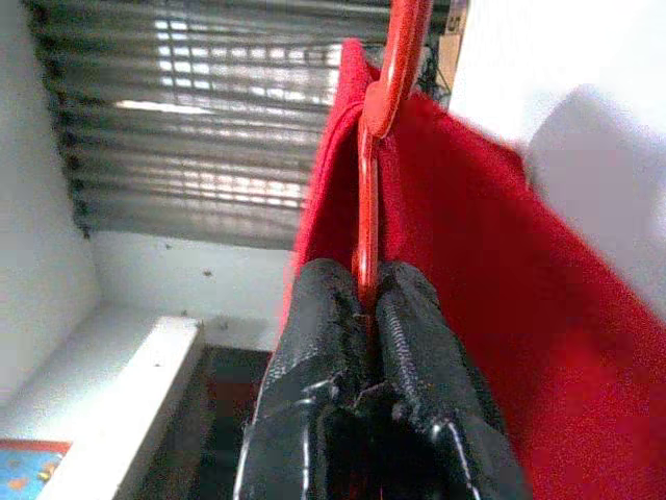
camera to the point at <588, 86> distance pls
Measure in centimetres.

Roughly 23.5 cm from the viewpoint.

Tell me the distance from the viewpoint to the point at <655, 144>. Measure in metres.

Somewhere near 0.182 m.

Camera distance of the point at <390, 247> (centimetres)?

Looks like 11.0 cm.

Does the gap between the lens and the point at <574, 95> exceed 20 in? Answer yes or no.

No

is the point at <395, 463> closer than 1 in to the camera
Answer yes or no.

No

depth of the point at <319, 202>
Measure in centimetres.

It's roughly 10.7 cm from the lens.

